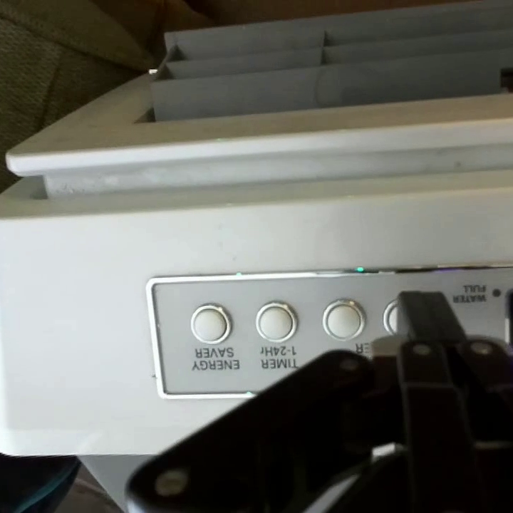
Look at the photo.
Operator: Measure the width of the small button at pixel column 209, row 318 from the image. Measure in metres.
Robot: Around 0.015 metres
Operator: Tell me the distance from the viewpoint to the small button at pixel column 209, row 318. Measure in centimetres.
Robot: Around 20.0 centimetres
